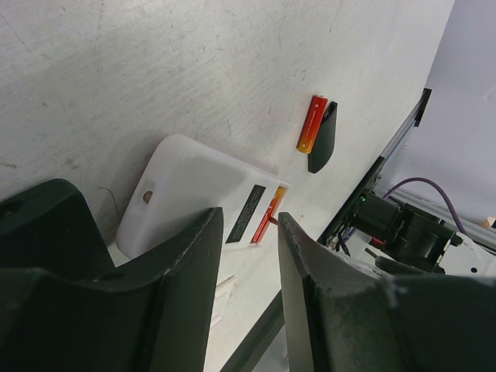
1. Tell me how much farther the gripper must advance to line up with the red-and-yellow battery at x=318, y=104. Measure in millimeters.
106 millimeters
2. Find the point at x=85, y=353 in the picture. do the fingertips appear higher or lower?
Higher
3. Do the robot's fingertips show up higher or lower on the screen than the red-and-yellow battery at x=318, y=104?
Lower
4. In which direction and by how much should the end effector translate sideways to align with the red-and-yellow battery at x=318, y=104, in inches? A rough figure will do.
Right 2 inches
